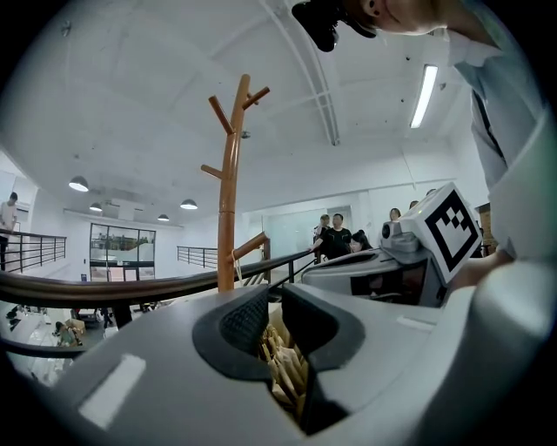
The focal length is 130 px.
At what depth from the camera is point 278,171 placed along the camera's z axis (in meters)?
3.420

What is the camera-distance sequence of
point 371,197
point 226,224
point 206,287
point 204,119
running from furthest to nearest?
point 371,197, point 204,119, point 206,287, point 226,224

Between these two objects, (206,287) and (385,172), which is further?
(385,172)

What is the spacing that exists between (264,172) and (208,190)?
2189mm

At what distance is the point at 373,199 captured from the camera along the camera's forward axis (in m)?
2.452

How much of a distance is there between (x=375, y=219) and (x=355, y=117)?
216.1 cm

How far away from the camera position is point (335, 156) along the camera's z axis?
276.9cm

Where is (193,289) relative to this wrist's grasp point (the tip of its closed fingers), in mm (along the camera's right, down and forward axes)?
(-357, 231, 352)

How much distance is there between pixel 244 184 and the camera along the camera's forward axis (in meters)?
3.913

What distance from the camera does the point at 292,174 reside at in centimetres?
326.2

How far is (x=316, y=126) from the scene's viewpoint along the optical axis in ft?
7.783

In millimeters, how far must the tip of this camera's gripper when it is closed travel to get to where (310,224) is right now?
4267

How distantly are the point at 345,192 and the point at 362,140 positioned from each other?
1356 mm

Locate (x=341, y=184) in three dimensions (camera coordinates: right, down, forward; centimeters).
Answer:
(146.4, -85.5, 273.1)

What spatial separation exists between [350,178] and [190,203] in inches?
169.05

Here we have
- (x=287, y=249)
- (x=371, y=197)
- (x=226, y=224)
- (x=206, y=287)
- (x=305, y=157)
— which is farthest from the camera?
(x=287, y=249)

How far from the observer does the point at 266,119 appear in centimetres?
222.2

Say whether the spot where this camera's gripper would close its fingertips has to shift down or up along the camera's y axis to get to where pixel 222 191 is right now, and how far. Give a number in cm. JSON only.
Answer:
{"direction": "up", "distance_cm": 11.5}

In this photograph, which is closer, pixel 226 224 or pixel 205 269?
pixel 226 224

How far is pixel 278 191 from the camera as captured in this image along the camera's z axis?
345.2cm

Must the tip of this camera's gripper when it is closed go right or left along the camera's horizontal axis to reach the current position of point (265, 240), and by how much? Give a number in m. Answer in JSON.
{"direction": "left", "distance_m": 0.027}

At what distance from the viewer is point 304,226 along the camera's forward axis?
4.327 m

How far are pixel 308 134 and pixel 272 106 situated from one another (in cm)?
104.8

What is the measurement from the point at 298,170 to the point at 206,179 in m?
2.864

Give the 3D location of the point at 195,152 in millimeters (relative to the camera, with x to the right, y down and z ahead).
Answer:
(-2088, -1799, 2822)

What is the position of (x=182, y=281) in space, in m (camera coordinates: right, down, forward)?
(-0.385, 0.245, 0.441)

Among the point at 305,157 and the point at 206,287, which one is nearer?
the point at 206,287
